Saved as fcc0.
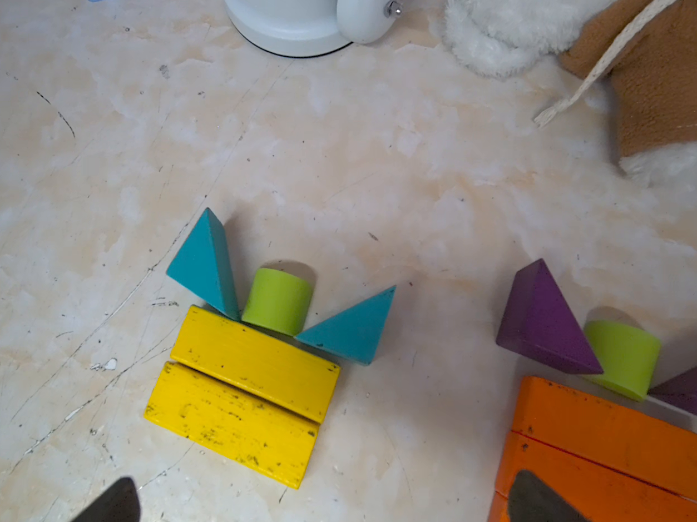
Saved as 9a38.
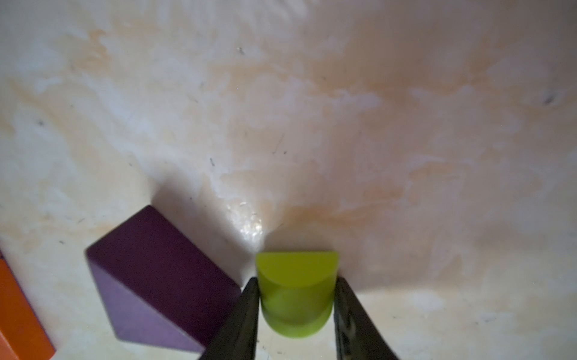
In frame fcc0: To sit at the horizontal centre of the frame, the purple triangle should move left.
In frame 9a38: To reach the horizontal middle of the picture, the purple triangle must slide right.
